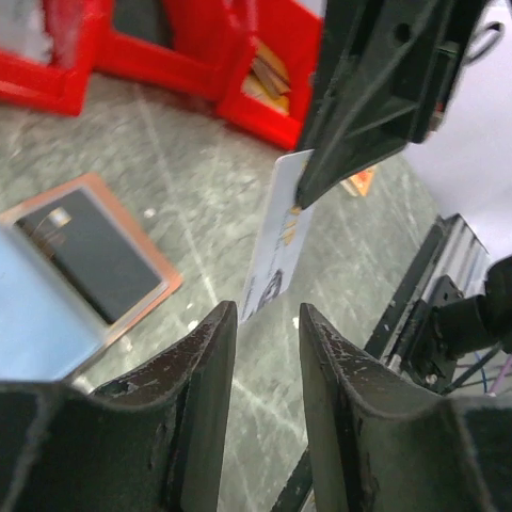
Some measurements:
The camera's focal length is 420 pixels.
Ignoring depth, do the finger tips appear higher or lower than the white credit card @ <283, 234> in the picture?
lower
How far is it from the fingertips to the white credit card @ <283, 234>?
56 millimetres
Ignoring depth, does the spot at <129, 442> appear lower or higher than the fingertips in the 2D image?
lower
